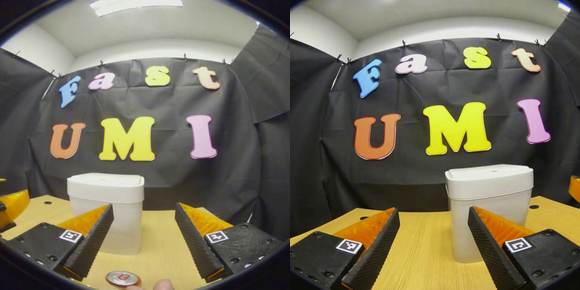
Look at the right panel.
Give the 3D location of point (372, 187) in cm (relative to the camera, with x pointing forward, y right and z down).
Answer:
(67.5, -32.0, 24.6)

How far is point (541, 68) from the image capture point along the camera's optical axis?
71.5 cm

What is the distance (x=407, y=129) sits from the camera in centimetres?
74.4

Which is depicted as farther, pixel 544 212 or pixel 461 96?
pixel 461 96

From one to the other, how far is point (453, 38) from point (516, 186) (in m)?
1.198

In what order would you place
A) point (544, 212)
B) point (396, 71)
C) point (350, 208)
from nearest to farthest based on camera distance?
point (544, 212) → point (350, 208) → point (396, 71)

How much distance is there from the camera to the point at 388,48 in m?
0.915

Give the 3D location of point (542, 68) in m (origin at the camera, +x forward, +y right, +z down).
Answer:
(0.711, 0.772, -0.632)

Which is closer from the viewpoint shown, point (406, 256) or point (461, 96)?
point (406, 256)

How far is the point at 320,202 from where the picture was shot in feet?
2.012

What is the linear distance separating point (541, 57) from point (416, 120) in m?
1.120

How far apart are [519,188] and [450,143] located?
0.490 meters

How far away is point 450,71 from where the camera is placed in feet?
2.602

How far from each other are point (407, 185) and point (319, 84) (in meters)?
0.985

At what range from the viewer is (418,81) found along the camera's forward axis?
0.798 m

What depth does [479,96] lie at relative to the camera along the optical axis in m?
0.749

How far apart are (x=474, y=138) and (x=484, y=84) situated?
14.84 inches

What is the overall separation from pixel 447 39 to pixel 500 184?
3.871 feet

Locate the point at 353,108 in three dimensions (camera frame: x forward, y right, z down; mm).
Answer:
(814, -517, -269)

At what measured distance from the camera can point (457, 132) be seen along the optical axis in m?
0.717

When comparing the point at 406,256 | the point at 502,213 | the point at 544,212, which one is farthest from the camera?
the point at 544,212

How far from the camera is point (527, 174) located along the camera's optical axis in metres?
0.244

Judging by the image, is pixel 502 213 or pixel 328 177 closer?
pixel 502 213
